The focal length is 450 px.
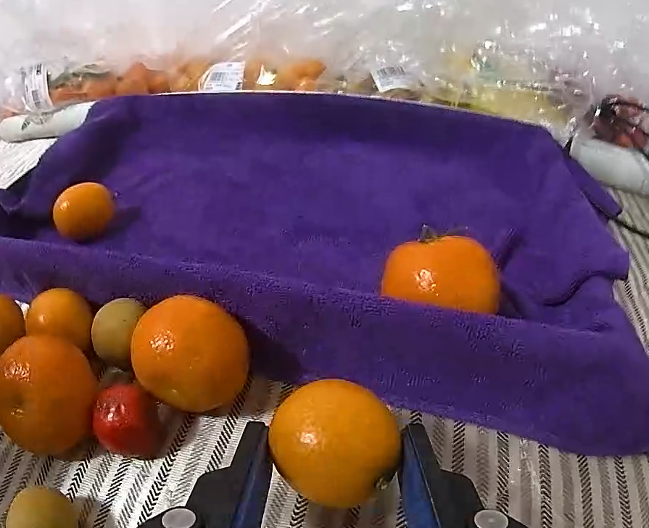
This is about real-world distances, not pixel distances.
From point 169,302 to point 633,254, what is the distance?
0.251 metres

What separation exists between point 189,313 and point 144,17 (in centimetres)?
42.7

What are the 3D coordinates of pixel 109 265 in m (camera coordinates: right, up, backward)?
(-0.085, 0.001, -0.163)

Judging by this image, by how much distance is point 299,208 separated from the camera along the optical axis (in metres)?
0.248

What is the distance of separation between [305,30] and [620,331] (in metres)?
0.378

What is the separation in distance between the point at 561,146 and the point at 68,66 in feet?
1.651

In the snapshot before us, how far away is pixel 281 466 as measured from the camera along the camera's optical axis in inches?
3.96

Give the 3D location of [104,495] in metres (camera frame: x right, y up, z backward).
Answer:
(-0.076, -0.075, -0.123)

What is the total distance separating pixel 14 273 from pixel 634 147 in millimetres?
405

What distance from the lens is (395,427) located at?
4.12 inches

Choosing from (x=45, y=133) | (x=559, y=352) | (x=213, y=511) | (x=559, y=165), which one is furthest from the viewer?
(x=45, y=133)

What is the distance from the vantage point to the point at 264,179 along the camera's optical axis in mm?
276

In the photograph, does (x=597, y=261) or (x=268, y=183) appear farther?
(x=268, y=183)

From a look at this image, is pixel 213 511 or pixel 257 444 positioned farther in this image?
pixel 257 444

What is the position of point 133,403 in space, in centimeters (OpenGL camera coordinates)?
(-6.2, -4.3, -13.0)

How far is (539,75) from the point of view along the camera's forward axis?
0.286 meters

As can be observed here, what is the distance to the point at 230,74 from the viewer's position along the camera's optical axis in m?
0.394

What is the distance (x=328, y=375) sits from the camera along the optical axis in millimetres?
154

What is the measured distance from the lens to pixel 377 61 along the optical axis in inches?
13.72

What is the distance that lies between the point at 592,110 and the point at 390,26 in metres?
0.191

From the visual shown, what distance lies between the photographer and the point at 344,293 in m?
0.143

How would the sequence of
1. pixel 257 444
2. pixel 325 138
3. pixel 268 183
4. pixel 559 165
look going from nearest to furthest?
pixel 257 444
pixel 559 165
pixel 268 183
pixel 325 138
